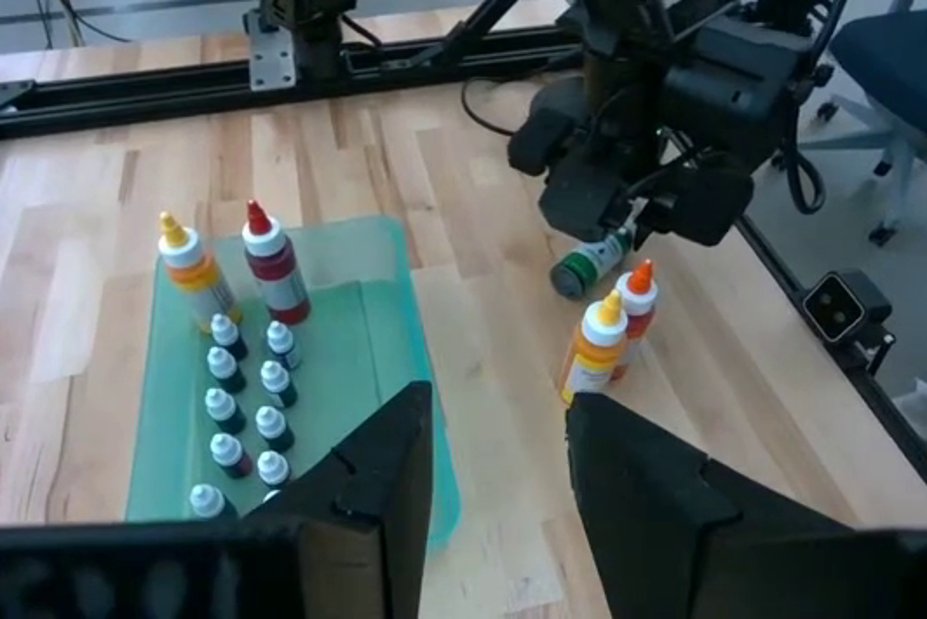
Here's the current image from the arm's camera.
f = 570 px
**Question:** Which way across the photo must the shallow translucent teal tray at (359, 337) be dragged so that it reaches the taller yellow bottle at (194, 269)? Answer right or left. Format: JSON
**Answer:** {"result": "left"}

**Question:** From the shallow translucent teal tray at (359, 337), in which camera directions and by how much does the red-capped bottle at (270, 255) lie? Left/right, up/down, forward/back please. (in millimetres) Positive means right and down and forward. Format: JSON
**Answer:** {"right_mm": -54, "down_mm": -62, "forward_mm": -57}

